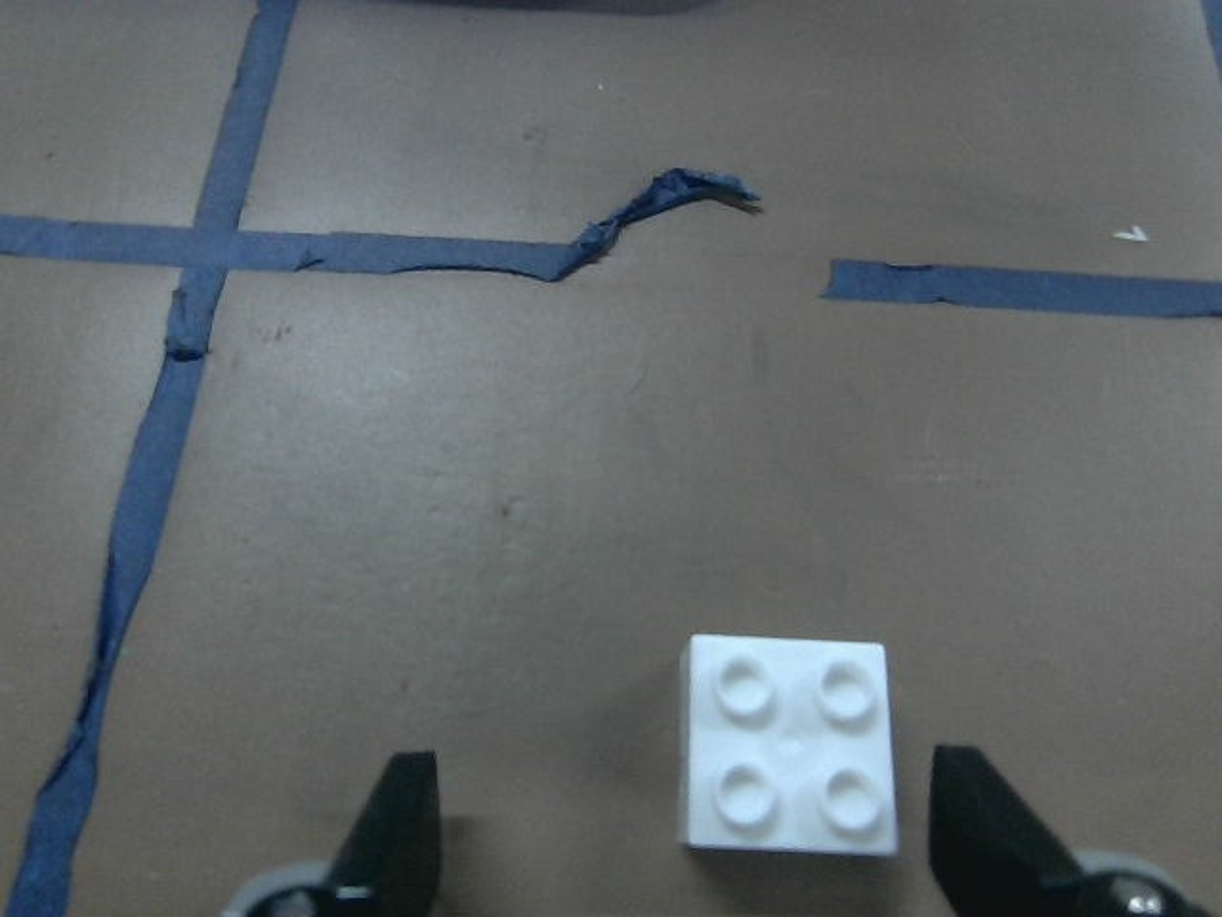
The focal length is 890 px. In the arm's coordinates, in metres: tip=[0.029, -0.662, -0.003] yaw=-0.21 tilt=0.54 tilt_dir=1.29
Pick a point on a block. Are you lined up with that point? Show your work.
Block: pixel (787, 717)
Going straight down, the gripper lands at: (680, 778)
Gap right in the image ≈ 0.015 m
Gap up in the image ≈ 0.007 m
Image right, in the arm's axes = (cos(yaw), sin(yaw)) = (cos(-0.21), sin(-0.21)) = (0.978, -0.208)
Image up, in the arm's axes = (-sin(yaw), cos(yaw)) = (0.208, 0.978)
Move = gap right × image right + gap up × image up = 0.015 × (0.978, -0.208) + 0.007 × (0.208, 0.978) = (0.016, 0.004) m
Goal = tip + move = (0.029, -0.662) + (0.016, 0.004) = (0.045, -0.658) m
Length of the move = √(0.016² + 0.004²) = 0.016 m
Lined up (within 0.02 m)? 0.016 < 0.02, so yes
